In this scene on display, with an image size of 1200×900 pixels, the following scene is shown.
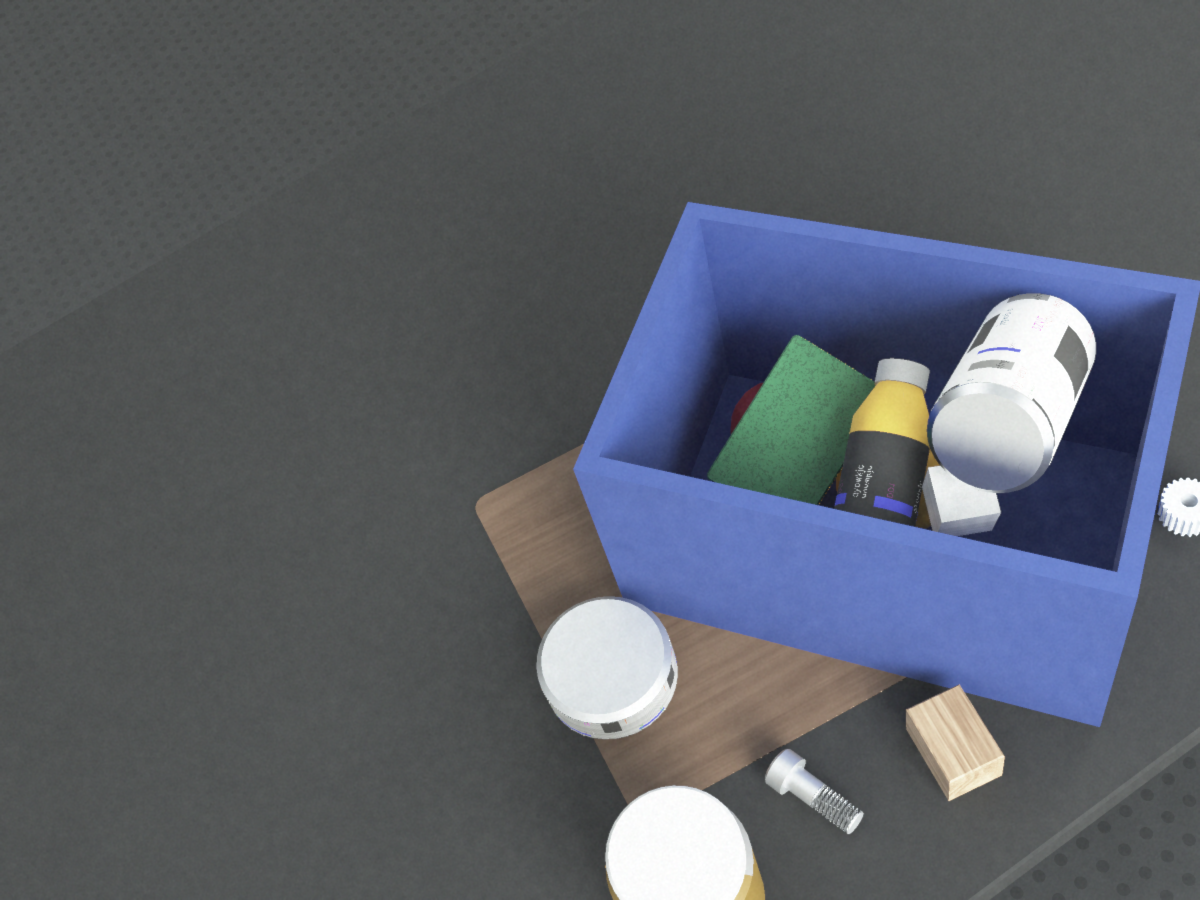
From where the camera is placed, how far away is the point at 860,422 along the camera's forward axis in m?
0.82

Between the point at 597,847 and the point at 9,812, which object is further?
the point at 9,812

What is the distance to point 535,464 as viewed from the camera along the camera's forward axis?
1.00m

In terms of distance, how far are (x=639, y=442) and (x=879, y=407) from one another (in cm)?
14.3

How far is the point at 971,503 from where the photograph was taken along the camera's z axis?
0.78 meters

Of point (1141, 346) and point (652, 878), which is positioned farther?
point (1141, 346)

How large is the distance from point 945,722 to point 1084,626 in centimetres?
11.8

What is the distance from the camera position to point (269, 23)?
2.62 meters

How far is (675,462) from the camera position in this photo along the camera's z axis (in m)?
0.93

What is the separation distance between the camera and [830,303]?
896 mm

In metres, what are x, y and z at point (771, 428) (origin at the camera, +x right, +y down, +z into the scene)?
(0.105, -0.013, 0.868)

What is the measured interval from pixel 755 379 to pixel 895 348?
4.78 inches

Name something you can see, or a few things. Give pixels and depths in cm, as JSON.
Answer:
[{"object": "bolt", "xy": [811, 790], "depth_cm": 82.2}, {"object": "can", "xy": [1012, 394], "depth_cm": 72.1}]

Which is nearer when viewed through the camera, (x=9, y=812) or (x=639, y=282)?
(x=9, y=812)

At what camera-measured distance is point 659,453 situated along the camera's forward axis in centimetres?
89.4

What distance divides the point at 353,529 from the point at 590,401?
19.2cm

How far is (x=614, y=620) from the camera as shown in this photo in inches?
34.88

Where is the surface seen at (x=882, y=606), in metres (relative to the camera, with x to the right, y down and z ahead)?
(0.159, 0.088, 0.797)
